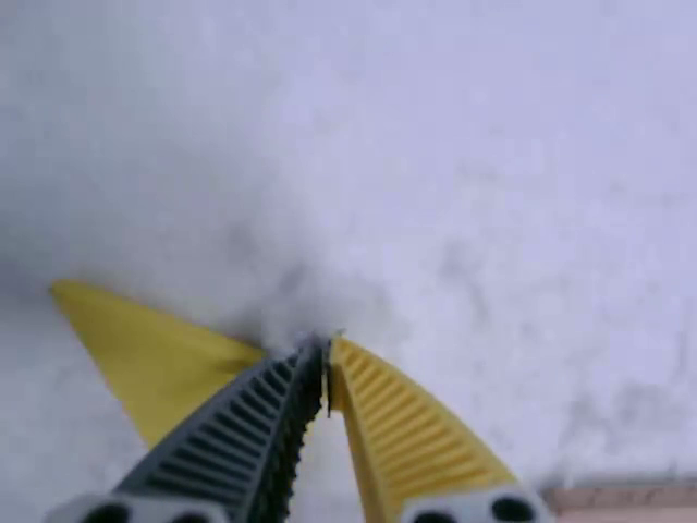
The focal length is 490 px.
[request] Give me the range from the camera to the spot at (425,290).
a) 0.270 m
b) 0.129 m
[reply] b
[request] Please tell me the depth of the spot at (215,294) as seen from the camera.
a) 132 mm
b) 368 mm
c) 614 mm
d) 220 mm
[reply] a
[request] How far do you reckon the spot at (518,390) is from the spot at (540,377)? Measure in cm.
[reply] 0.7 cm.
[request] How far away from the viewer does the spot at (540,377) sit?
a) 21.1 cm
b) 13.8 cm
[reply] b
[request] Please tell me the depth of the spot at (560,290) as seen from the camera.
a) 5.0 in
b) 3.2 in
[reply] a
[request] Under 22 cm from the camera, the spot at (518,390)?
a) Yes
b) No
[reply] a
